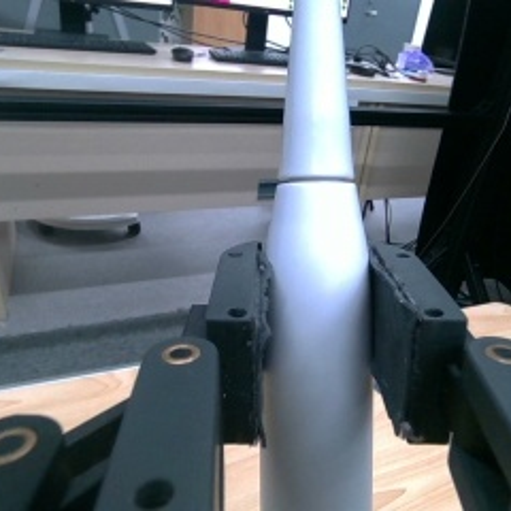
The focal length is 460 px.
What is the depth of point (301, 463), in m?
0.093
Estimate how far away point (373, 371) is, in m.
0.096
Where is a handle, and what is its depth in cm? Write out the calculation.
Position in the image: (316, 352)
Opposite edges: (267, 255), (367, 255)
Size in pixels = 367 - 267 = 100 px
Physical size: about 2.1 cm
Distance from the camera = focal length * physical size / size in pixels = 460 * 2.1 / 100 = 9.7 cm
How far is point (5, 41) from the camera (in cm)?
116.5
